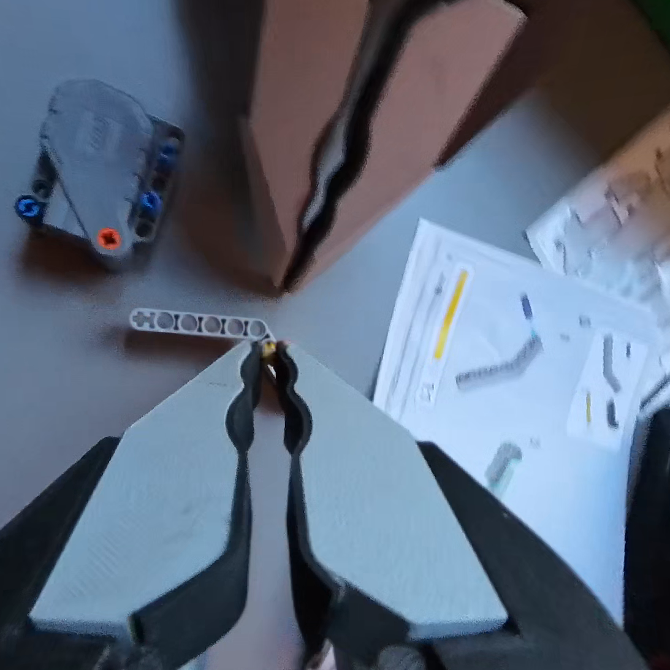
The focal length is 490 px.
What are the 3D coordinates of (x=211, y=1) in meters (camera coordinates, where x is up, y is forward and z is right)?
(0.116, 0.188, -0.046)

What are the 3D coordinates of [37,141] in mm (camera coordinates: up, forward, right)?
(64, 164, -102)

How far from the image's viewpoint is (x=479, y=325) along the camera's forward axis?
0.736 ft

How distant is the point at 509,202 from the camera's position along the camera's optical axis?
23.2cm

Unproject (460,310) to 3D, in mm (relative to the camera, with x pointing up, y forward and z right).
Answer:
(7, 221, 51)

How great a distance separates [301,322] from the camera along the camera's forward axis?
19.6cm

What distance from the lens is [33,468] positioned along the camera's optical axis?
15.8 cm

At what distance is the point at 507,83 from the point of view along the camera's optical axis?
0.14 metres

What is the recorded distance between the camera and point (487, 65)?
0.14m

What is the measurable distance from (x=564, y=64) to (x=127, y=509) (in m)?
0.26

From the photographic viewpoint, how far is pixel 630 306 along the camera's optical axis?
0.25 meters

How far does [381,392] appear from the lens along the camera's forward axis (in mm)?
206

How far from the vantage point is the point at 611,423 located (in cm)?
24.7
